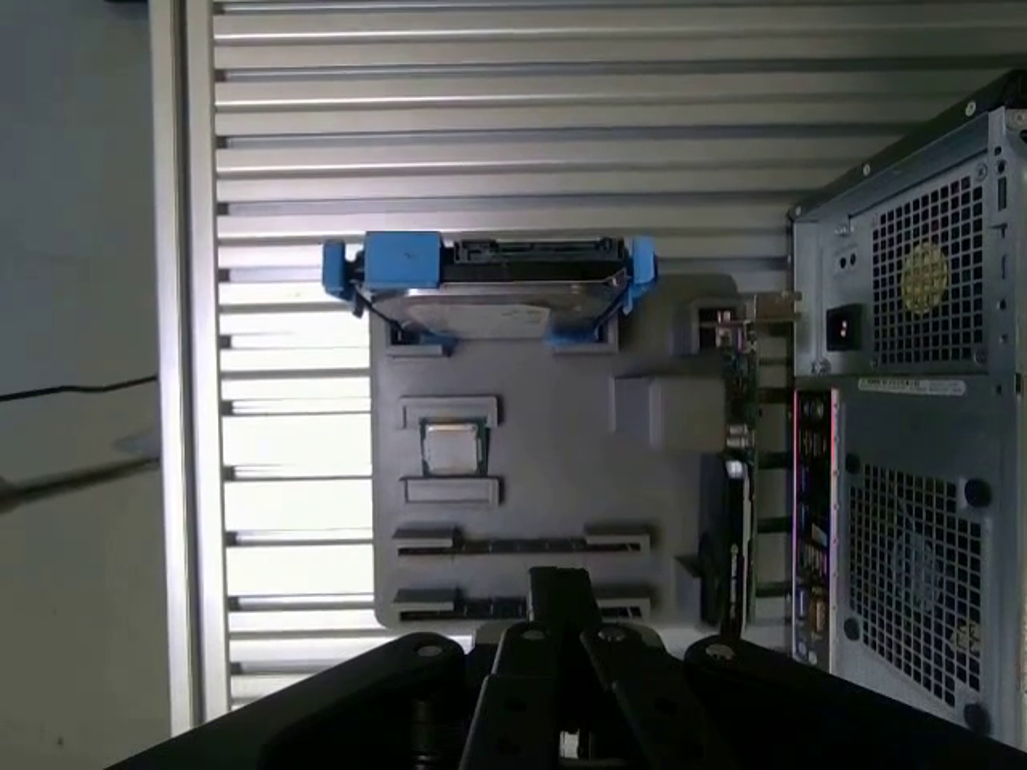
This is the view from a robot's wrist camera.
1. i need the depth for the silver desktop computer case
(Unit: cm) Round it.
29
